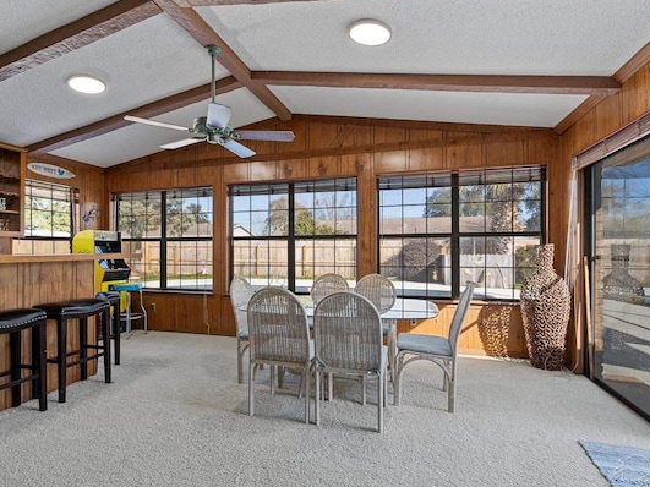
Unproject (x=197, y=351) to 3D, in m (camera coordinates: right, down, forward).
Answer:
(-1.48, 1.26, 4.70)

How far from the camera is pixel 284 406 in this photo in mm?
3060

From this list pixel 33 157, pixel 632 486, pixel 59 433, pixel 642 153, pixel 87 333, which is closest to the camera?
pixel 632 486

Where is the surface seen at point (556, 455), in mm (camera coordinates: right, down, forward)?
(1336, 1231, 2399)

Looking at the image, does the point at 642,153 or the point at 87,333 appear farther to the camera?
the point at 87,333

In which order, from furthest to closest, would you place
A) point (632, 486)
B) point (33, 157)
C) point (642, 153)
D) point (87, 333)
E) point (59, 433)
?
1. point (33, 157)
2. point (87, 333)
3. point (642, 153)
4. point (59, 433)
5. point (632, 486)

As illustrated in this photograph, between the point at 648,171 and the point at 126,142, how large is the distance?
5.53 metres

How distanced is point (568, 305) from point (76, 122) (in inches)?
215

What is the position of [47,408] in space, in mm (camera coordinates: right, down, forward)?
(-2070, 1226, 2976)

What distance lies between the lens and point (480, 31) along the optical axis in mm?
2714

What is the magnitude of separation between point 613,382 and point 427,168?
272cm

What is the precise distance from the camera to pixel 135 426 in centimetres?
270

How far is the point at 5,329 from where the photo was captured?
268 centimetres

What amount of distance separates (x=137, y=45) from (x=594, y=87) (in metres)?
3.52

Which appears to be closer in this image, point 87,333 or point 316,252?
point 87,333

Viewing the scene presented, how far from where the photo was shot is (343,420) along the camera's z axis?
2.84 meters

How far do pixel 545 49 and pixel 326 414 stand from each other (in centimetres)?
296

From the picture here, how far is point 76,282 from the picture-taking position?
376 cm

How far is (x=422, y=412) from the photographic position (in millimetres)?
2972

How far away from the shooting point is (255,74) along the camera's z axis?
3862mm

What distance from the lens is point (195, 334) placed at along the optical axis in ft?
18.6

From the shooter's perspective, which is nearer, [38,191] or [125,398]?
[125,398]

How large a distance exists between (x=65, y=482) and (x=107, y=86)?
326cm
